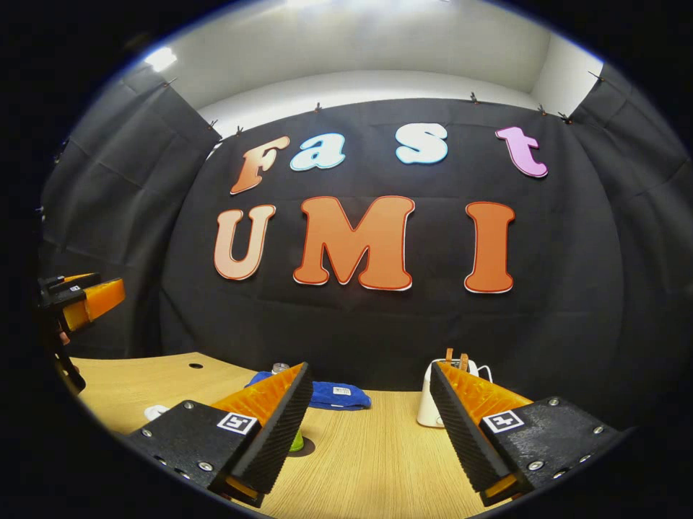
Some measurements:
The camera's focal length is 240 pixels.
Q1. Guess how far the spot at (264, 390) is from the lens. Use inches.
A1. 3.9 in

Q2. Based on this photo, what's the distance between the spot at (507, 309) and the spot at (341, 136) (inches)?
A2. 35.7 in

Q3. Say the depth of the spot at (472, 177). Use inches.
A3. 23.6 in

